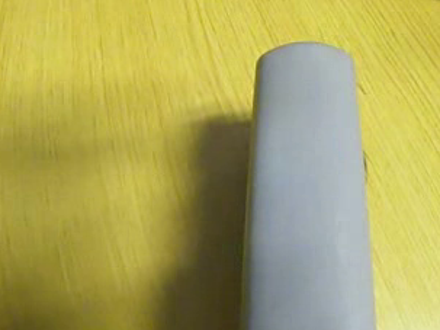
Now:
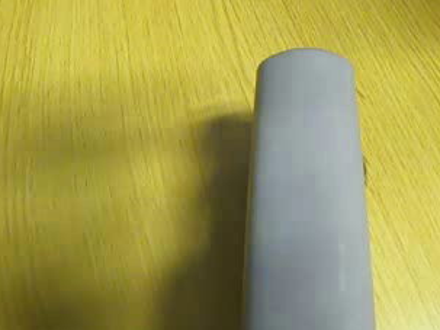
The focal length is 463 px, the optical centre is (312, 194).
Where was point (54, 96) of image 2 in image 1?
[27, 105]
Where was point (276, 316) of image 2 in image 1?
moved
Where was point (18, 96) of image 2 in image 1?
out of view
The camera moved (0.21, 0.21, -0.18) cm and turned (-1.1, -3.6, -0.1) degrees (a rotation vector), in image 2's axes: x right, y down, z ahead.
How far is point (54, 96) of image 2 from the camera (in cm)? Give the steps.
In image 1: (27, 105)
Lens distortion: too large to triangulate
Estimated depth ~ 19.4 cm
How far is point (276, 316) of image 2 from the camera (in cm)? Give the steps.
In image 1: it moved, so can't triangulate
Estimated depth ~ 11.4 cm
